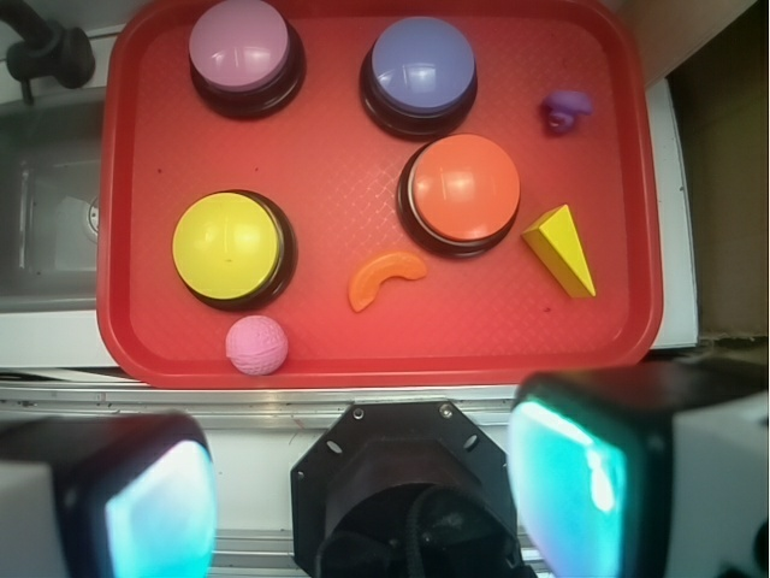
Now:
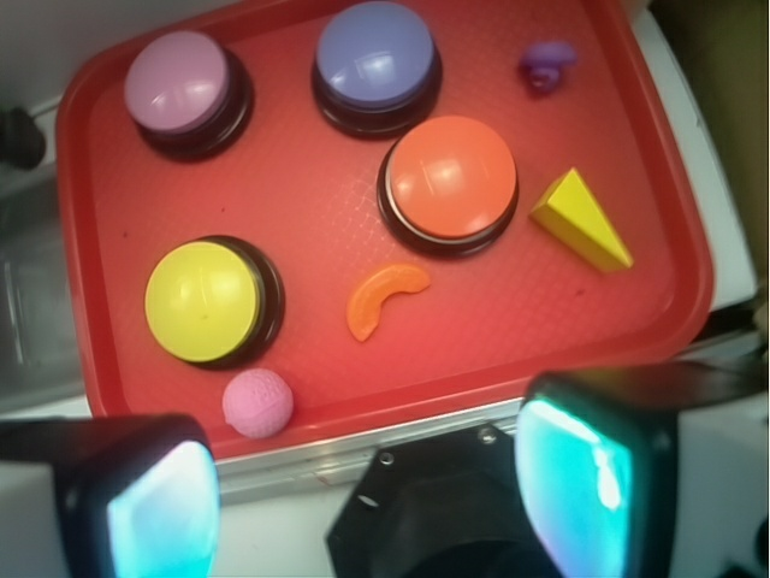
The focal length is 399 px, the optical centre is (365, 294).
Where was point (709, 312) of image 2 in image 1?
[649, 349]
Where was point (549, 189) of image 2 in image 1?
[542, 217]
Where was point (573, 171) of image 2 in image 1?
[566, 206]
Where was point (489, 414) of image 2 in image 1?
[451, 394]
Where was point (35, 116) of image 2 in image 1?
[90, 39]
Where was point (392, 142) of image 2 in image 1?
[420, 146]
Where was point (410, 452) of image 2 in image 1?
[379, 412]
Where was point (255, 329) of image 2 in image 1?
[268, 281]
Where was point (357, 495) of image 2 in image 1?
[326, 440]
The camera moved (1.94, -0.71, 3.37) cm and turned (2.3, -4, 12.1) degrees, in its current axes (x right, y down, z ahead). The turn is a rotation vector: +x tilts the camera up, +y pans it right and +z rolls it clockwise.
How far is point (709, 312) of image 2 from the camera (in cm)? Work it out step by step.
In image 1: (649, 349)
Lens distortion: too large to triangulate
Estimated depth ≈ 24.4 cm
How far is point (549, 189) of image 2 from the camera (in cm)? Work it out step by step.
In image 1: (542, 217)
Lens distortion: small
Corrected for the turn = (542, 217) rotated by (-2.3, 4, -12.1) degrees = (555, 192)
Shift in x = 555 − 549 = 6 px, too small to triangulate
Estimated depth ≈ 24.1 cm
